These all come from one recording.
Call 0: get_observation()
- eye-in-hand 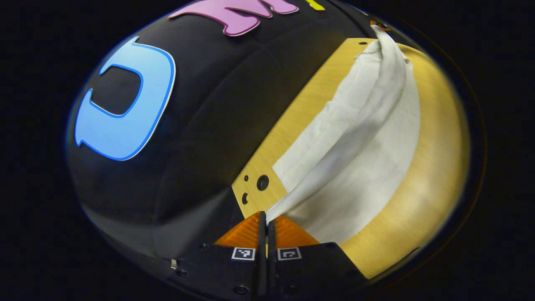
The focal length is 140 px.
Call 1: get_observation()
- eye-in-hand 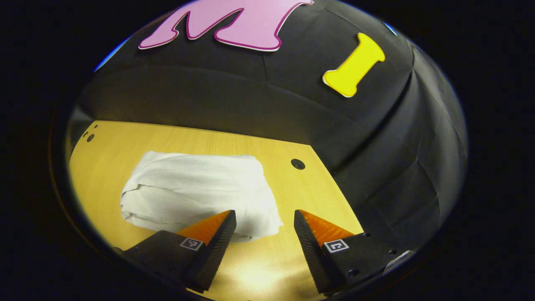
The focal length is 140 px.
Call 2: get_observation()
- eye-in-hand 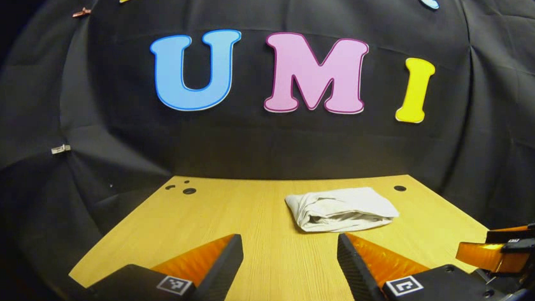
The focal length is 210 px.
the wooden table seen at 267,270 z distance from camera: 36 centimeters
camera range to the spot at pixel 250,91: 63 centimeters
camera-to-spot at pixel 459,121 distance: 61 centimeters
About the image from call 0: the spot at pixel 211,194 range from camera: 42 centimeters
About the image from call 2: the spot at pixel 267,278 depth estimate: 34 centimeters
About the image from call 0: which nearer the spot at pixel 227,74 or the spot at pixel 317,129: the spot at pixel 227,74
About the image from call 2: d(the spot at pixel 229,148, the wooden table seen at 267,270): 49 centimeters
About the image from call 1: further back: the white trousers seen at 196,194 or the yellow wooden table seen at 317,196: the yellow wooden table
